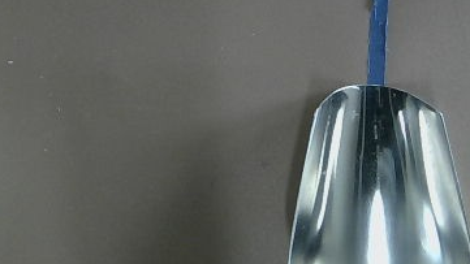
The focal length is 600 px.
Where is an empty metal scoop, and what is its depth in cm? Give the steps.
Pixel: (383, 250)
Edges: (290, 230), (468, 230)
Span in pixels = 468 - 290 = 178 px
Actual span: about 9.6 cm
Depth = focal length * actual span / span in pixels = 600 * 9.6 / 178 = 32.4 cm
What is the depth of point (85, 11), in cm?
35.3
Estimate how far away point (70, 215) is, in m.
0.358
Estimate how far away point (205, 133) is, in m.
0.353
